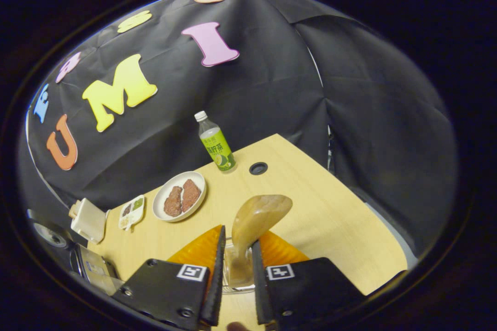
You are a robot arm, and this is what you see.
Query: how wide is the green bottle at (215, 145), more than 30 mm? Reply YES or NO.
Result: YES.
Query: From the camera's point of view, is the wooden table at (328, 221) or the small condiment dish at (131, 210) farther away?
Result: That's the small condiment dish.
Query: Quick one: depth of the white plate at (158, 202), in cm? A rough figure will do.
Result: It's 43 cm away.
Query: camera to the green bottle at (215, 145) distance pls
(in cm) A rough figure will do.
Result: Approximately 38 cm.
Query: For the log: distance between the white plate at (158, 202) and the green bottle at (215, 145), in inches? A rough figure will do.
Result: That's roughly 11 in.
